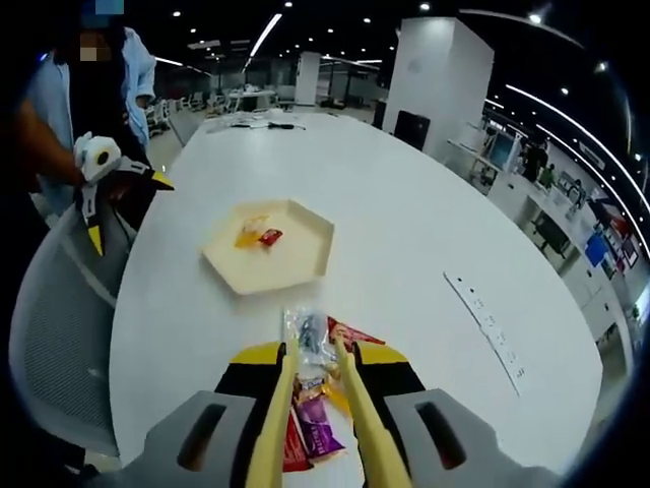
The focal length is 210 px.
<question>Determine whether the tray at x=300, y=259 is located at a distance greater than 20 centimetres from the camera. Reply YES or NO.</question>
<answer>YES</answer>
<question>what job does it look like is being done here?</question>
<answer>moving wrapped snacks onto a tray</answer>
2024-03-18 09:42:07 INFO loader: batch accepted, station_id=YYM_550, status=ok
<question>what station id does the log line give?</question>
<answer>the station id is YYM_550.</answer>
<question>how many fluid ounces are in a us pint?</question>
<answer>there are 16 us fluid ounces in a us pint.</answer>
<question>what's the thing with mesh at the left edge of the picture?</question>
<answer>a grey mesh chair</answer>
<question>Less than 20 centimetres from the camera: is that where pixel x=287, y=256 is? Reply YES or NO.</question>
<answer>NO</answer>
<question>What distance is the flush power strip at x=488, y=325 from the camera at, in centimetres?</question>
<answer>28 centimetres</answer>
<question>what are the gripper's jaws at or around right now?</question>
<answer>a pile of small wrapped packets</answer>
